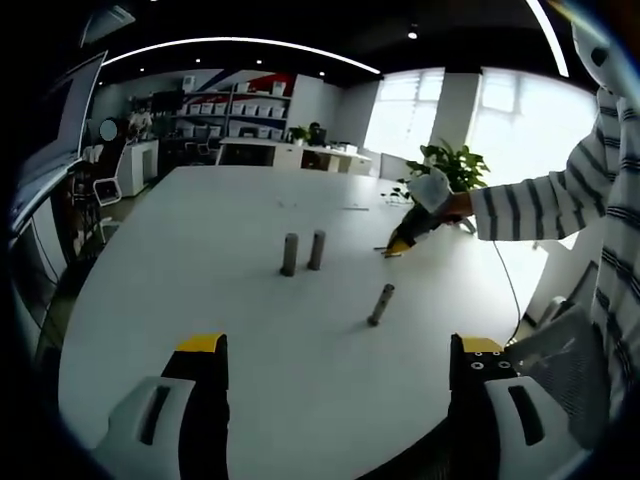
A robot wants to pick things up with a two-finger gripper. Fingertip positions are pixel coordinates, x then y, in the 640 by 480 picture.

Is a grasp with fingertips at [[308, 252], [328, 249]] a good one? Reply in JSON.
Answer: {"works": true}

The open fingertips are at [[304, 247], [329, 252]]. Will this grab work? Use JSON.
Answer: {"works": true}

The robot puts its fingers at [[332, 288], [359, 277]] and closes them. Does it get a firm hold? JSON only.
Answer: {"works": false, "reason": "misses"}

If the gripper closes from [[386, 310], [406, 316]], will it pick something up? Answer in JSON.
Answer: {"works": false, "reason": "finger_hits_object"}

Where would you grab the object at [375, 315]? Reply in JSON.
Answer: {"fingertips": [[361, 301], [400, 308]]}

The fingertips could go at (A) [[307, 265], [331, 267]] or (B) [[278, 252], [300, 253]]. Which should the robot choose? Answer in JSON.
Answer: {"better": "B", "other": "misses"}

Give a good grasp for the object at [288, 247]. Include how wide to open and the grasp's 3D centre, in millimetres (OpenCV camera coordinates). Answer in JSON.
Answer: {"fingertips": [[276, 252], [303, 256]], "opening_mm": 40, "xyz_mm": [-68, 14, 313]}

